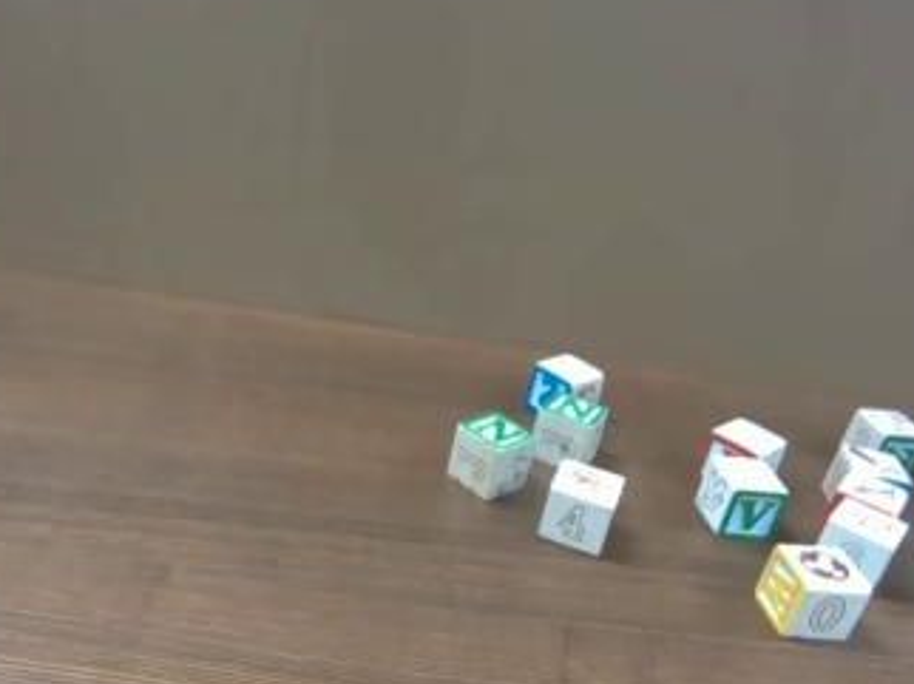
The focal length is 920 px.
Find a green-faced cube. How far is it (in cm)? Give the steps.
Pixel: (492, 449)
Endpoints: (481, 494), (501, 414)
Size in the image = sqrt((501 - 481)^2 + (494 - 414)^2) = 82 px
Physical size: about 4.1 cm
Distance from the camera = focal length * physical size / size in the image = 920 * 4.1 / 82 = 46.0 cm
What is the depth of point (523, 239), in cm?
59.1
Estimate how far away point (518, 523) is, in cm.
44.1
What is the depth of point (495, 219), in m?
0.58
